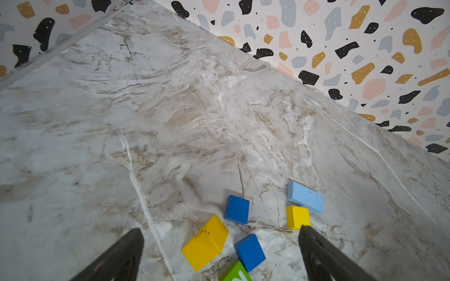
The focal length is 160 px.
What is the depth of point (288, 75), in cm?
48.2
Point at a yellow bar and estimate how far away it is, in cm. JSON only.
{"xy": [205, 242], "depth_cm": 18.0}
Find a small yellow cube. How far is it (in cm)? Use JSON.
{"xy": [298, 217], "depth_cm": 24.4}
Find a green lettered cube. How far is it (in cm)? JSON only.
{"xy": [234, 272], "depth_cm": 18.6}
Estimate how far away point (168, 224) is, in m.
0.199
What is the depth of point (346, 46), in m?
0.394
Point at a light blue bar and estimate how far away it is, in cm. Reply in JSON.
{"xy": [305, 197], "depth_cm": 26.4}
